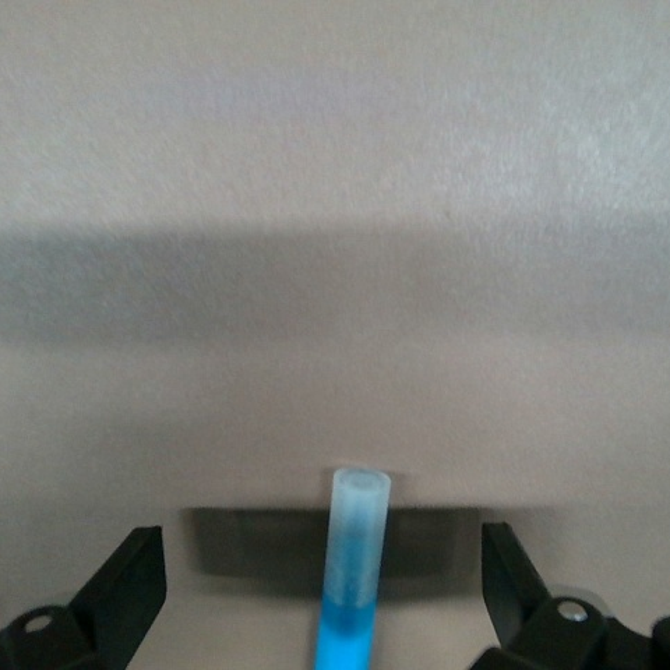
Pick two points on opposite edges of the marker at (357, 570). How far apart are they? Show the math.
Real span ≈ 1.5 cm
Opposite edges: (325, 567), (379, 573)
Span in the image = sqrt((379 - 325)^2 + (573 - 567)^2) = 54 px
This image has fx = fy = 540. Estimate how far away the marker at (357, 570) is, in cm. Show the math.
Distance from the camera = focal length * real span / span in the image = 540 * 1.5 / 54 = 15.0 cm
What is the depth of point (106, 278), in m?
0.141
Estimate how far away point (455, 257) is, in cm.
13.6
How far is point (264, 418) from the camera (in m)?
0.148
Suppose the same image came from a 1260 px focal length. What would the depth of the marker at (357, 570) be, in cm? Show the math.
Distance from the camera = focal length * real span / span in the image = 1260 * 1.5 / 54 = 35.0 cm
